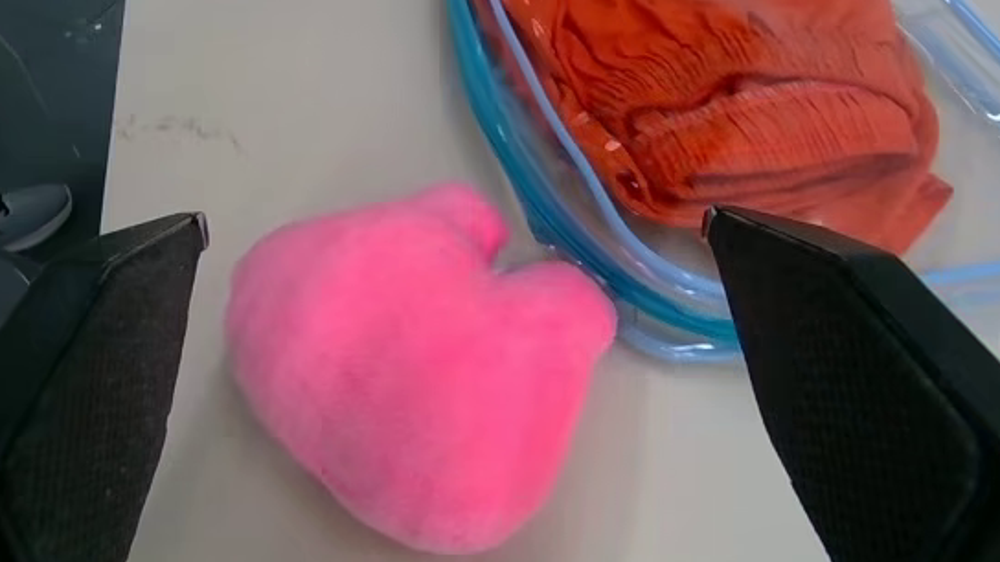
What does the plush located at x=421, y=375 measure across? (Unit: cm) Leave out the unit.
9.6
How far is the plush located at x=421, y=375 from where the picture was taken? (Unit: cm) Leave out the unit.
16.9
